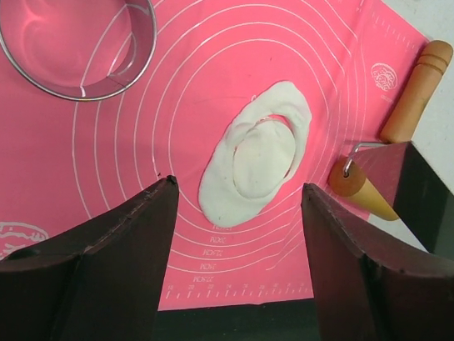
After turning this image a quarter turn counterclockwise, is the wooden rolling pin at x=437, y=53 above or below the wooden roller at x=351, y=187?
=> above
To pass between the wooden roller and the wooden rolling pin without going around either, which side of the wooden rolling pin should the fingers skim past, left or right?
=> left
